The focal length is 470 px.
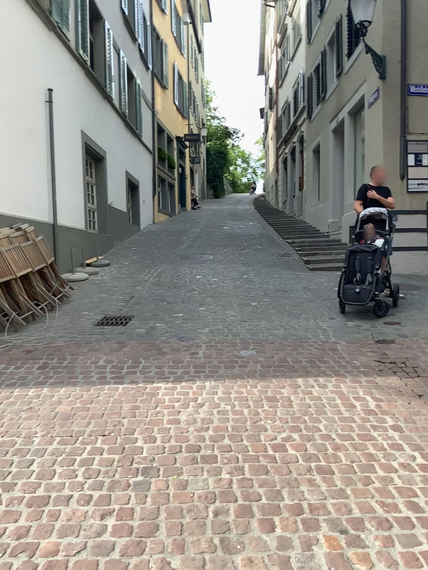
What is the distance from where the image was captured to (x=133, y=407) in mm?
3201

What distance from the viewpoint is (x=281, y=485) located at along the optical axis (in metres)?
2.36

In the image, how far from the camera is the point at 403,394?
3.44 m

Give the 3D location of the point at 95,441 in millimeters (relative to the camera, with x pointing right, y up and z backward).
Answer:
(-683, -946, -2768)

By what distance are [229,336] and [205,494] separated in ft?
8.27

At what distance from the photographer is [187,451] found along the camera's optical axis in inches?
105

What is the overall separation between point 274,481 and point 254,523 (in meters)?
0.34

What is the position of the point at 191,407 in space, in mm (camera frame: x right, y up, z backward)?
(-144, -870, -3207)

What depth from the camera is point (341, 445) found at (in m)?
2.74

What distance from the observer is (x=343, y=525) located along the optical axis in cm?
207

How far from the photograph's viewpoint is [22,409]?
125 inches

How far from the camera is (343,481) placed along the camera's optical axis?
2.40 metres

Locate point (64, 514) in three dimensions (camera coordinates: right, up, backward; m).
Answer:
(-0.67, -1.06, -2.14)

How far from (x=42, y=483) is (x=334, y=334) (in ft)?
10.8

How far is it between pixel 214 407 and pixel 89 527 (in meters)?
1.29

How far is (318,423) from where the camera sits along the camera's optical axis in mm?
2996
